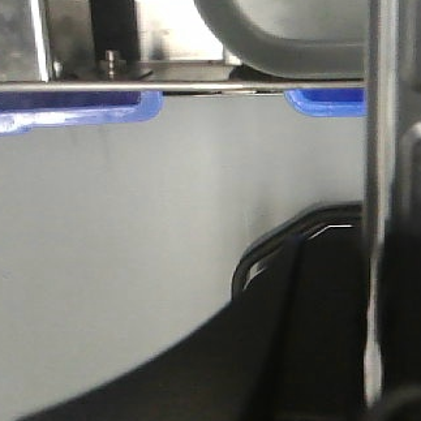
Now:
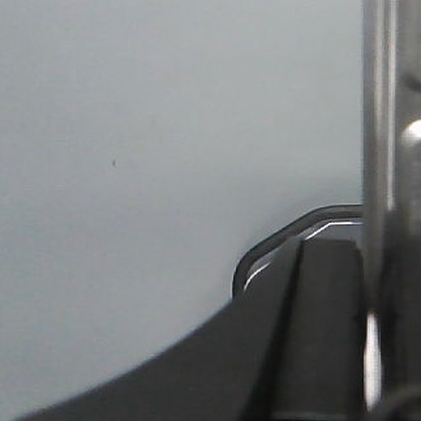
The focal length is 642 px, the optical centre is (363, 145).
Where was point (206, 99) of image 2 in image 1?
[206, 100]
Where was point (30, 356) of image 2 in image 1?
[29, 358]
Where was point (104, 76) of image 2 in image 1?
hidden
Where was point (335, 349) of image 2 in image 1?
on the gripper
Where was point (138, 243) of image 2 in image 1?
[138, 244]
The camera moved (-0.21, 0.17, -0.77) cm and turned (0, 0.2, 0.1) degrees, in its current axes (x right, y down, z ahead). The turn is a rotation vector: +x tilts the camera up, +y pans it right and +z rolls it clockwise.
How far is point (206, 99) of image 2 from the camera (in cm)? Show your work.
In image 1: (206, 100)
Lens distortion: small
With the camera's turn undone = (206, 100) rotated by (0, -0.2, -0.1) degrees = (204, 100)
Shift in x = 204 - 206 = -2 px, too small to triangulate
Depth by eye ≈ 92.8 cm
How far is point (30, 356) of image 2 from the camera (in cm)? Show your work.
In image 1: (29, 358)
Lens distortion: small
With the camera's turn undone = (29, 358) rotated by (0, -0.2, -0.1) degrees = (27, 359)
Shift in x = 27 - 30 = -3 px, too small to triangulate
Depth by eye ≈ 94.0 cm
